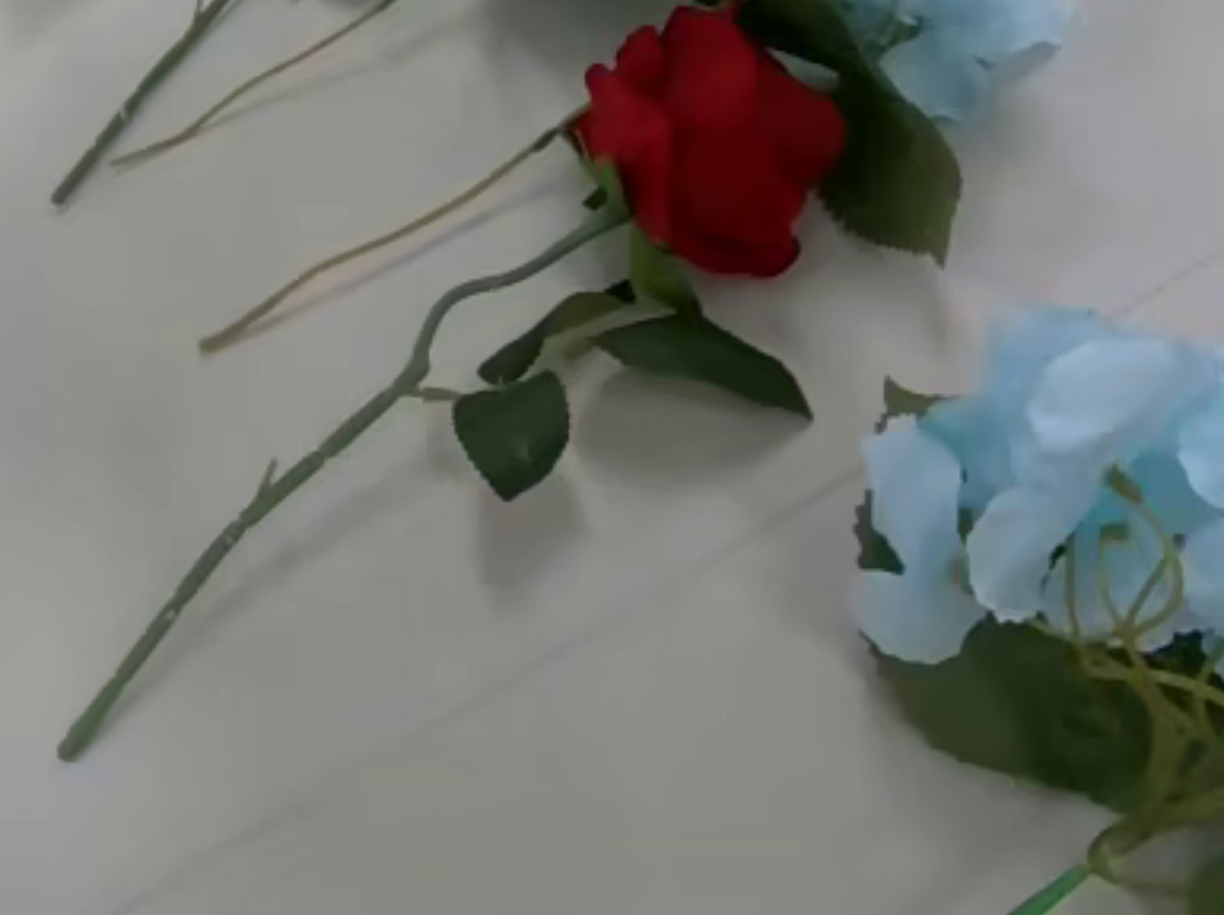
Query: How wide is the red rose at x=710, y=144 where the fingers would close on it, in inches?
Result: 2.6 inches
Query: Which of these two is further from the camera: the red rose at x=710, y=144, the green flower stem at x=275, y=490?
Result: the green flower stem
